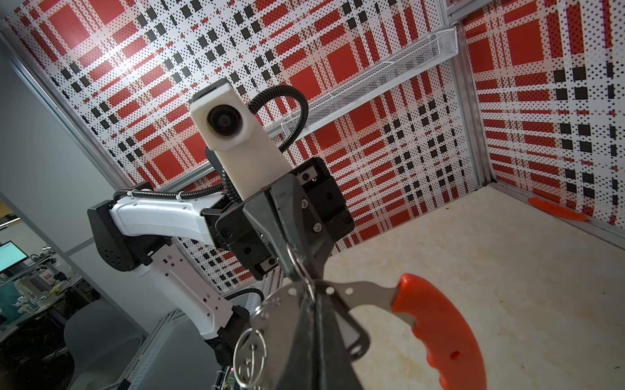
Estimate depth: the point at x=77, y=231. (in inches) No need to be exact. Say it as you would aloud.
thirty-one inches

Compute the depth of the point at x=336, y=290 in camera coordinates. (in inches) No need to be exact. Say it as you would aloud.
four inches

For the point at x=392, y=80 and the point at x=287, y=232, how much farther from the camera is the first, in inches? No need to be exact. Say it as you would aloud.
seventeen inches

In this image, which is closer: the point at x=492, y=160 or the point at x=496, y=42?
the point at x=496, y=42

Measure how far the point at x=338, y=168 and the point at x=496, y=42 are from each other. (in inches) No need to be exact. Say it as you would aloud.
eighteen inches

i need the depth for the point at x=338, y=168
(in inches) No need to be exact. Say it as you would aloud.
twenty-eight inches

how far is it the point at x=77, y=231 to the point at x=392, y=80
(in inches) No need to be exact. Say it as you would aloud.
forty-five inches

